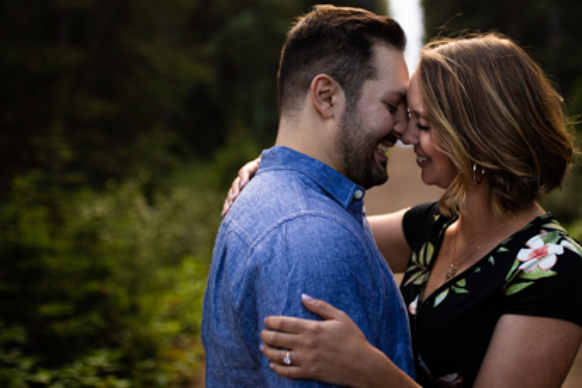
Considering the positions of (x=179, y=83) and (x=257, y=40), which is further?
(x=257, y=40)

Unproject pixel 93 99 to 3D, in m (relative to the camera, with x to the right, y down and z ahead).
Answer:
(-4.05, -2.01, 16.17)

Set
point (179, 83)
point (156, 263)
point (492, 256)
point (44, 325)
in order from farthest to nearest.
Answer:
point (179, 83)
point (156, 263)
point (44, 325)
point (492, 256)

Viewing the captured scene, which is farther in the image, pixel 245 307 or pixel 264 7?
pixel 264 7

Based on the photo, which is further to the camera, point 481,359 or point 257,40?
point 257,40

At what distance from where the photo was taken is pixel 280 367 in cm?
177

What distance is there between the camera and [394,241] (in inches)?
126

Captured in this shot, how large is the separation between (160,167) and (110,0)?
4201mm

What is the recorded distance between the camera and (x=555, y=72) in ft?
74.0

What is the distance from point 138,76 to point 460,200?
15.5 m

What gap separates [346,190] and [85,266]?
606cm

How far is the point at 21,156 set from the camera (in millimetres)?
12438

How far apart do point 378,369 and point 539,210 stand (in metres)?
0.99

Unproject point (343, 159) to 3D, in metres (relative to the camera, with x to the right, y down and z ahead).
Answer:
(0.16, -0.10, 2.21)

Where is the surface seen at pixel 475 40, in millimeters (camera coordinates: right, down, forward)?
(619, -516, 2427)

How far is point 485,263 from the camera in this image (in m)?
2.32

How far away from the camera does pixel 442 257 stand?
2679 millimetres

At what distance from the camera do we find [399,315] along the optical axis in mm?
2070

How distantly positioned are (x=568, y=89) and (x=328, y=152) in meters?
22.7

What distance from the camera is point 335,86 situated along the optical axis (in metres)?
2.22

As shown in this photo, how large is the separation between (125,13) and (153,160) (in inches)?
131

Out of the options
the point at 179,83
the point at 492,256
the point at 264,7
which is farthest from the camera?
the point at 264,7

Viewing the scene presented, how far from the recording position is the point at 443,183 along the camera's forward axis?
2.56 m
